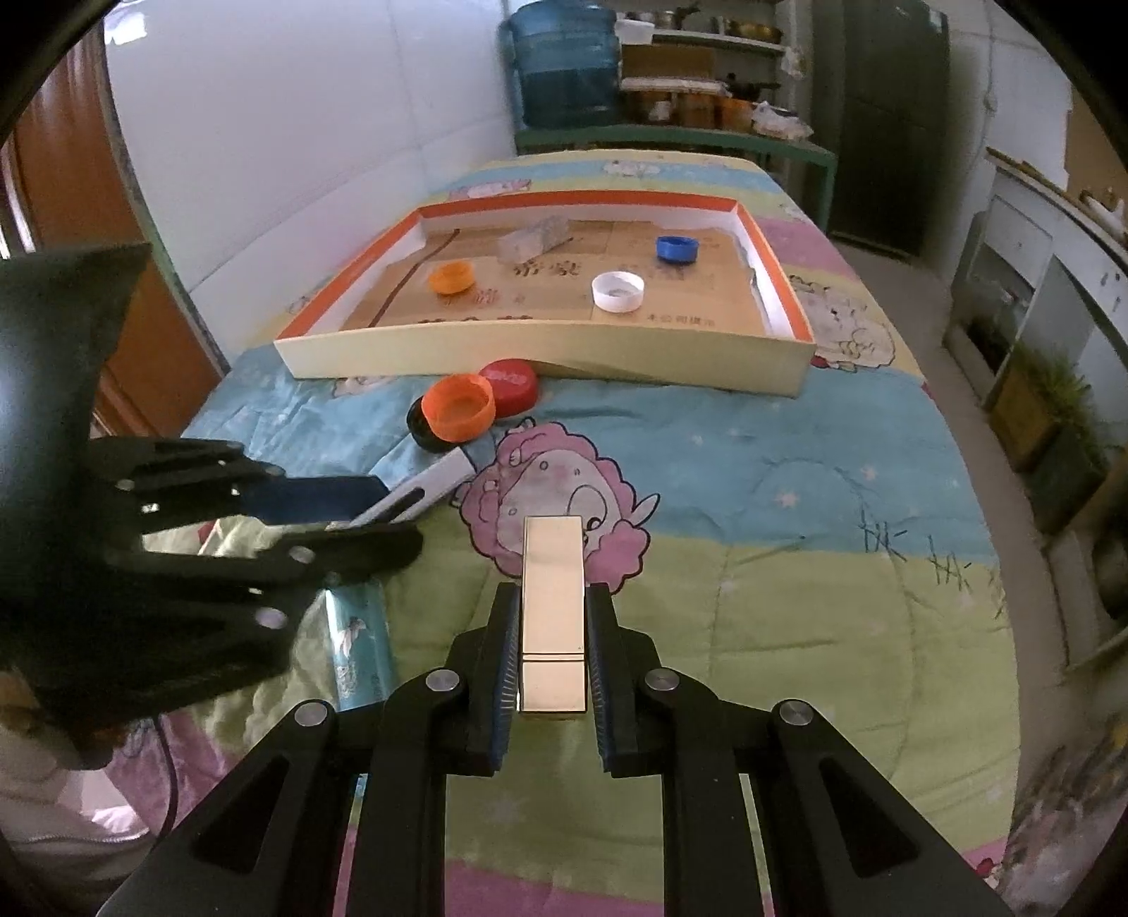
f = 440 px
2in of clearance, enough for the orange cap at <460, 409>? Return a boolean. True
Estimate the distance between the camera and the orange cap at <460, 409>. Close to 7in.
